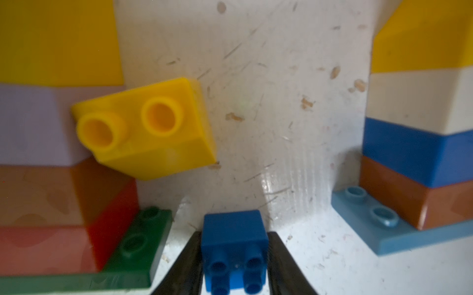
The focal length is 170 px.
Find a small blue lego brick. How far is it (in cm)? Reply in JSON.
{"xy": [234, 246], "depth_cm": 7.1}
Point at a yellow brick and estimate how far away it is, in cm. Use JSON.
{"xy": [143, 128], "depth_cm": 4.6}
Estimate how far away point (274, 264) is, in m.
0.075
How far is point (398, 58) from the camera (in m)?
0.063
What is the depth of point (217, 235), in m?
0.074
